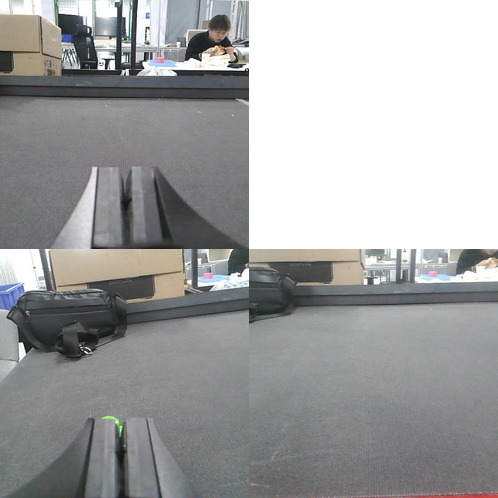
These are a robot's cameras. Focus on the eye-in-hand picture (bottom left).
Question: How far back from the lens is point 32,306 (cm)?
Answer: About 74.3 cm.

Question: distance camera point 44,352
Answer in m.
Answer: About 0.737 m.

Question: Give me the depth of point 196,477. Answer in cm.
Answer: About 27.8 cm.

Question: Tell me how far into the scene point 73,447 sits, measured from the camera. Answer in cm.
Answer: About 8.7 cm.

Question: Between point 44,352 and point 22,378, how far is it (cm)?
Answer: About 16.9 cm.

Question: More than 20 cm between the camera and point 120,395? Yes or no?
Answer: Yes.

